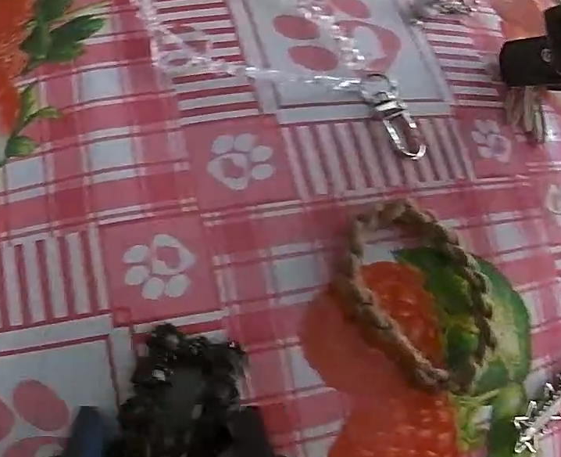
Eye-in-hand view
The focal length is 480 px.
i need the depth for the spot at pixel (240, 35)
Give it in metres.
About 0.156 m.
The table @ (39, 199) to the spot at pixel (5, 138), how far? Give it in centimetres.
About 2.5 cm.
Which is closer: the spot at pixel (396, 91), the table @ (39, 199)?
The table @ (39, 199).
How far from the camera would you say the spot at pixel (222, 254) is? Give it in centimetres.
About 13.2 cm.
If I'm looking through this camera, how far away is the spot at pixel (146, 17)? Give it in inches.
About 6.0 in.
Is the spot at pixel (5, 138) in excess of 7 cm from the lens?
Yes.
